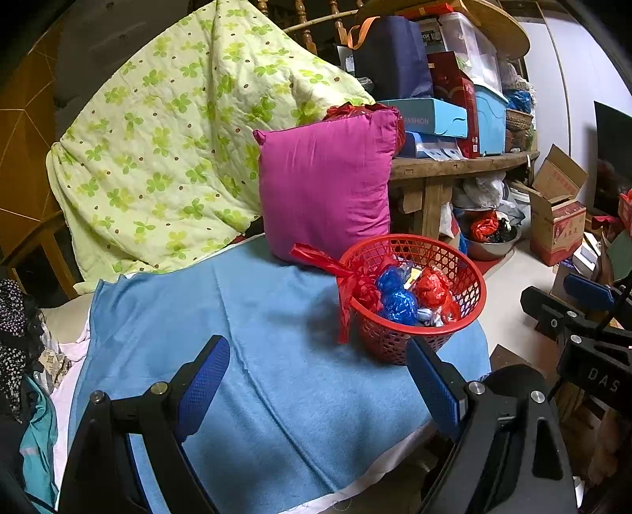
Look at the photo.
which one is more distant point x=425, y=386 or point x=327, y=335 Point x=327, y=335
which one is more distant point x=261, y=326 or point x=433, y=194 Point x=433, y=194
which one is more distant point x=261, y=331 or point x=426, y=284 Point x=261, y=331
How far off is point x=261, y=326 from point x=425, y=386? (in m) Around 0.426 meters
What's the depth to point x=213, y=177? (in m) Around 0.963 meters
